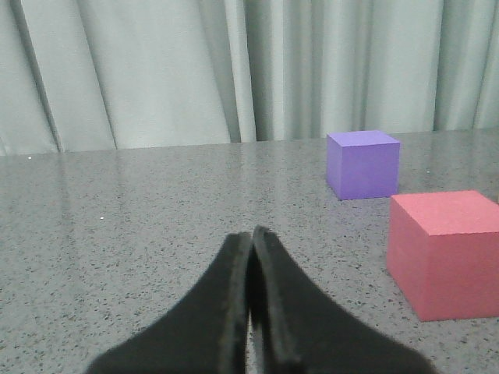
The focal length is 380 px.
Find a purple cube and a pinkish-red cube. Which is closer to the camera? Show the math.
Purple cube: pixel (362, 164), depth ≈ 39.5 cm
Pinkish-red cube: pixel (448, 252), depth ≈ 21.7 cm
Comparison: 21.7 < 39.5
Closer to the camera: pinkish-red cube
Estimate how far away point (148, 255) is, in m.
0.322
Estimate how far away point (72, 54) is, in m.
0.600
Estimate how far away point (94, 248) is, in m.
0.339
